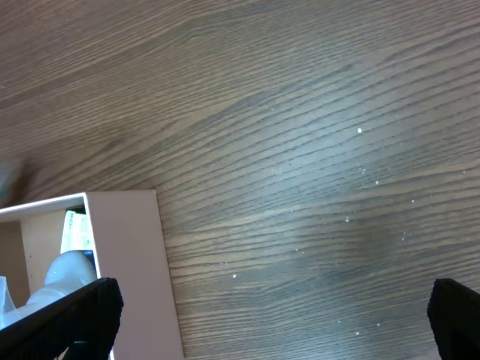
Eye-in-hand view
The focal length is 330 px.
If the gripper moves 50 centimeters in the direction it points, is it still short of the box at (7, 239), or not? no
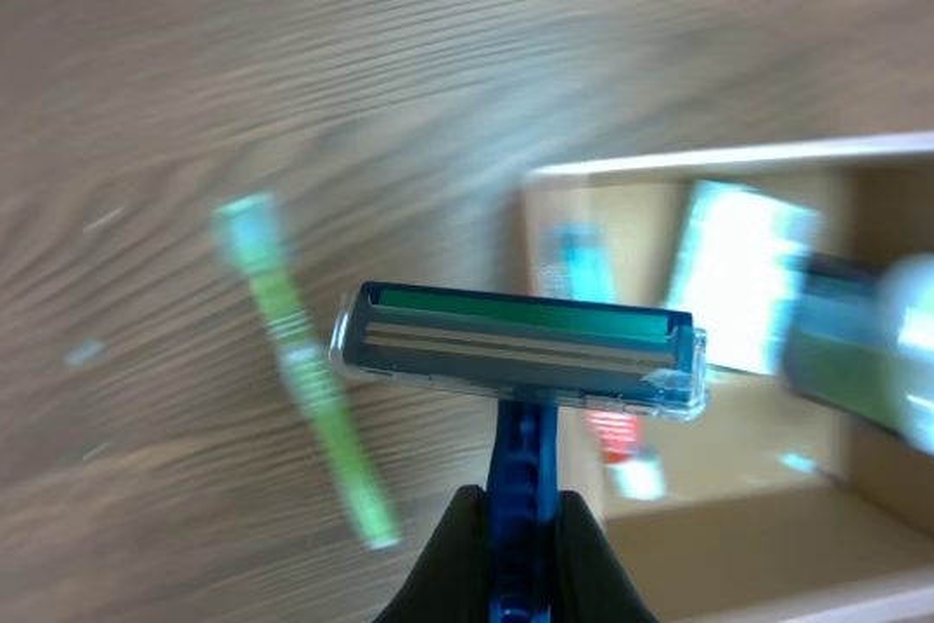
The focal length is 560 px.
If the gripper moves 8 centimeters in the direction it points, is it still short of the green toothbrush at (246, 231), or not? yes
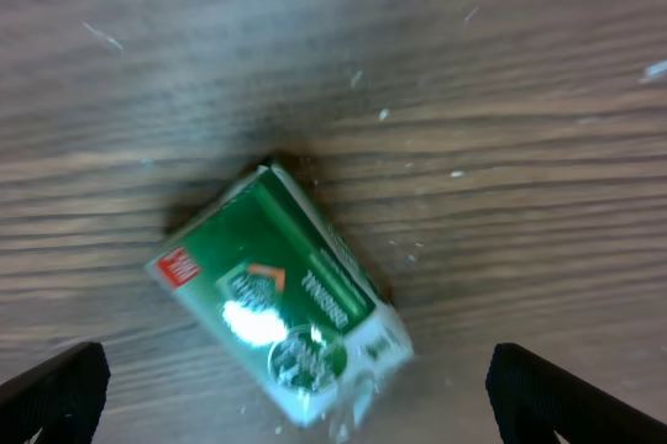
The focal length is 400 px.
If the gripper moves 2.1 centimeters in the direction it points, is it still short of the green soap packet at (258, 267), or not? yes
